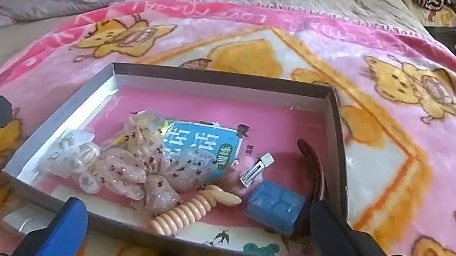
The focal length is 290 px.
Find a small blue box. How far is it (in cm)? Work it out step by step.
Position in the image: (273, 205)
Edges: (266, 226), (283, 187)
Apparent size = √((283 - 266)² + (226 - 187)²) = 43 px
Actual size ≈ 3.3 cm
Depth = focal length · actual size / apparent size = 290 · 3.3 / 43 = 22.3 cm
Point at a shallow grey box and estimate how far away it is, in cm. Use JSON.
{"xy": [202, 83], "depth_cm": 37.2}
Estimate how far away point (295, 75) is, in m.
0.416
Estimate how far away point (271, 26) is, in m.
0.582
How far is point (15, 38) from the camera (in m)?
0.745
